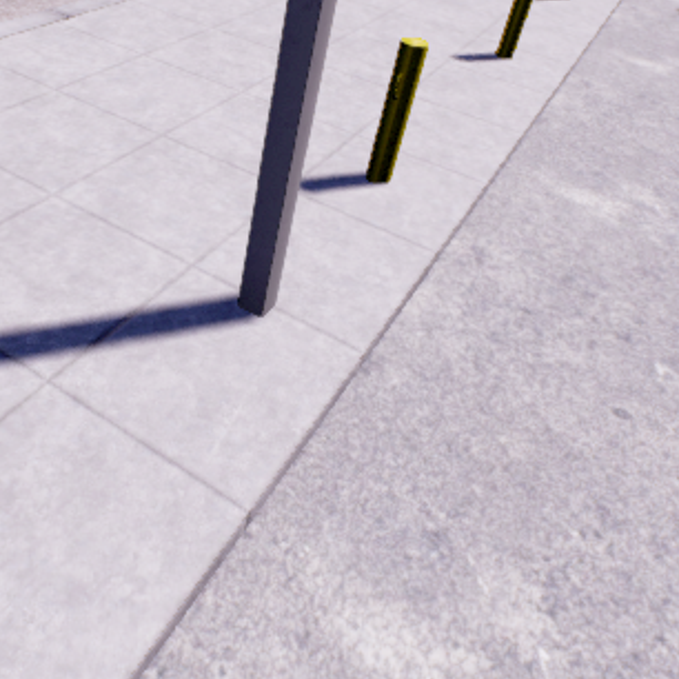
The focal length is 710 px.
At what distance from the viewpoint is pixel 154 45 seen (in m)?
7.16

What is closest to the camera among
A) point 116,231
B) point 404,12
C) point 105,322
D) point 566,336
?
point 105,322

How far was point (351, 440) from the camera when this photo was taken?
13.2 ft

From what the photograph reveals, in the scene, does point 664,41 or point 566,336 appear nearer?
point 566,336

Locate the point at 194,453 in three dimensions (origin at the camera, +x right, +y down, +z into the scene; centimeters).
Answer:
(-73, 54, 354)

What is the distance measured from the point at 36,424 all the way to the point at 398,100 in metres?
3.54

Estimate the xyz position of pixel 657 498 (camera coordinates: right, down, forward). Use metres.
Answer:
(1.63, 0.78, 4.25)

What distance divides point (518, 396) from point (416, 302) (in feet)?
2.96

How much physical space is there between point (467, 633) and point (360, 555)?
20.6 inches

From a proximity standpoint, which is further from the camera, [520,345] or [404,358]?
[520,345]

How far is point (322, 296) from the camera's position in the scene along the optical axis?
4.63 metres

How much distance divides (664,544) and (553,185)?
12.0 ft

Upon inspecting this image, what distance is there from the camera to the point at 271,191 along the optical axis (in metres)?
3.78

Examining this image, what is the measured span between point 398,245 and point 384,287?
539 mm

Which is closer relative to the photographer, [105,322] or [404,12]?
[105,322]

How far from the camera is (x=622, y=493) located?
4.22 metres

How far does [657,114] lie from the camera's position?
8.64 meters

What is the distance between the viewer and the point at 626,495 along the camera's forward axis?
421 cm

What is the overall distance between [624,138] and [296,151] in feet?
18.1

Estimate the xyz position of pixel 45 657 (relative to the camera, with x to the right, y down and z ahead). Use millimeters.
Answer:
(-1109, 1164, 2740)

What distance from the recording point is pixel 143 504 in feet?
10.8

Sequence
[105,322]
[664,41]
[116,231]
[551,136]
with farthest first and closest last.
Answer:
1. [664,41]
2. [551,136]
3. [116,231]
4. [105,322]

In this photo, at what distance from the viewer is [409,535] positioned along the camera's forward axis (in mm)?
3698
